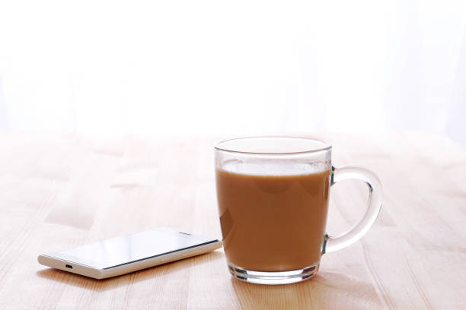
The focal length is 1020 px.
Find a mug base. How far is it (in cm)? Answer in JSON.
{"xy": [273, 275], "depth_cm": 66.9}
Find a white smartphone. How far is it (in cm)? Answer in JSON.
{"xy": [129, 252], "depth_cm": 71.2}
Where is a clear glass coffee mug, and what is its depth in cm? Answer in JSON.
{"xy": [282, 207], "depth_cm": 66.0}
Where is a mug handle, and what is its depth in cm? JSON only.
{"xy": [368, 213], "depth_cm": 69.5}
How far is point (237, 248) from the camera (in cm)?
67.5
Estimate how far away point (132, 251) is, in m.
0.714
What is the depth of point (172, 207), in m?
0.877
